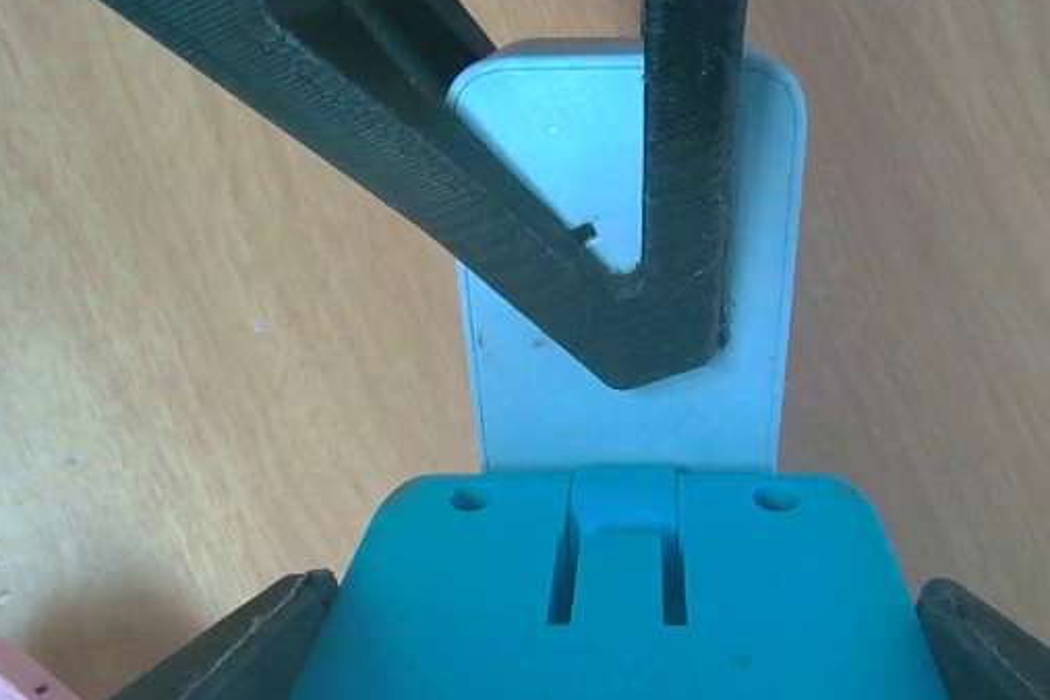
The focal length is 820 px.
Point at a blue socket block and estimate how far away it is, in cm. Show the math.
Location: (599, 651)
Edges: (313, 652), (926, 652)
Size in pixels = 926 − 313 = 613 px
Real size ≈ 6.3 cm
Depth = focal length × real size / size in pixels = 820 × 6.3 / 613 = 8.4 cm
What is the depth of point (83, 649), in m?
0.223
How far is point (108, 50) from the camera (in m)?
0.246
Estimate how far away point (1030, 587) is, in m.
0.293
